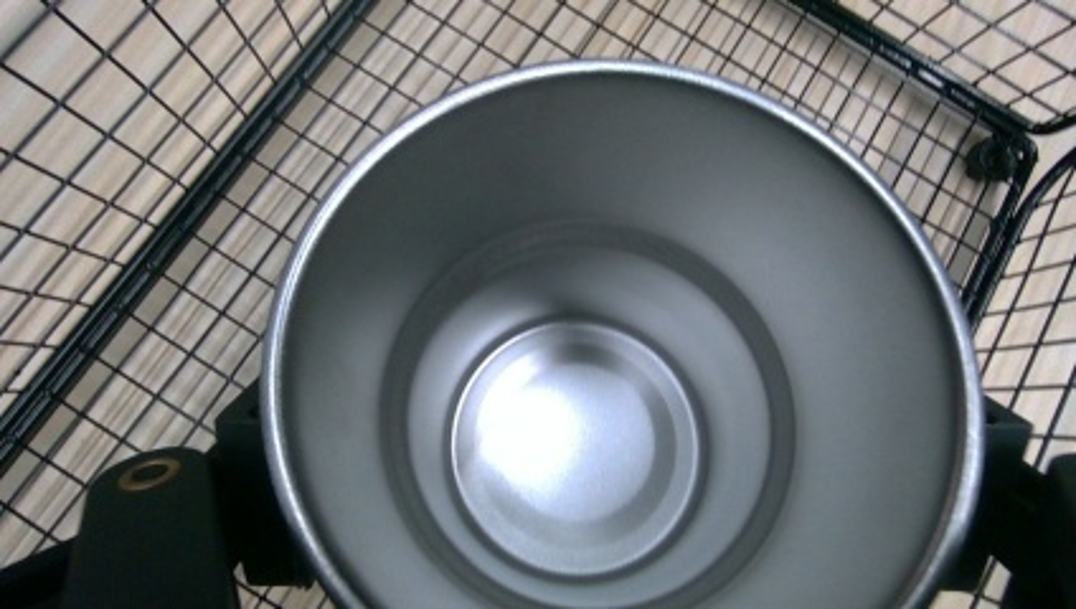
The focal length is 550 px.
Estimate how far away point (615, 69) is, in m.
0.064
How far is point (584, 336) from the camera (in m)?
0.103
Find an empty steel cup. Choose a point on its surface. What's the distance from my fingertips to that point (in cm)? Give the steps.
Where the fingertips would meet: pixel (585, 341), depth ≈ 11.4 cm
Empty steel cup: pixel (584, 430), depth ≈ 10.1 cm
Forward = object depth - fingertip depth = 10.1 - 11.4 = -1.3 cm
Right of the fingertips ≈ -0.1 cm
Down from the fingertips ≈ 1.6 cm
Total distance = sqrt(forward^2 + right^2 + down^2) = sqrt((-1.3)^2 + (-0.1)^2 + 1.6^2) = 2.1 cm
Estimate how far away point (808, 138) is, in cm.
6.4
